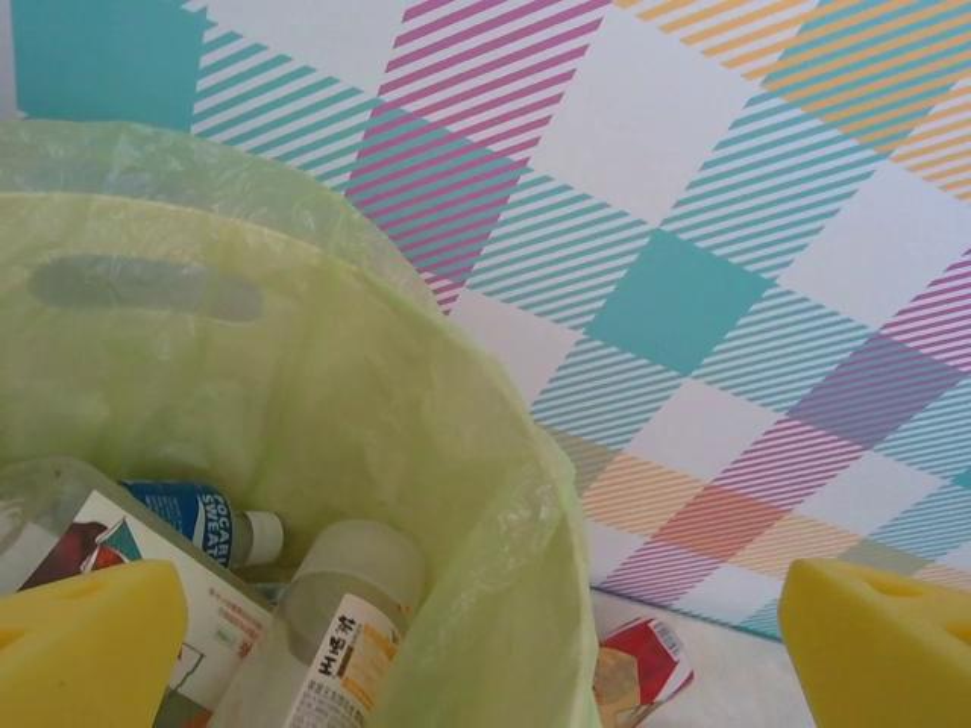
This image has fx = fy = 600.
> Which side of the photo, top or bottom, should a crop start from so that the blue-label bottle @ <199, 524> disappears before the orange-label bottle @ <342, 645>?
Top.
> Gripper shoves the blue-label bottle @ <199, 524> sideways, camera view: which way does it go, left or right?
Left.
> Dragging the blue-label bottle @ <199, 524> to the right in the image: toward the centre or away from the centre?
Toward the centre.
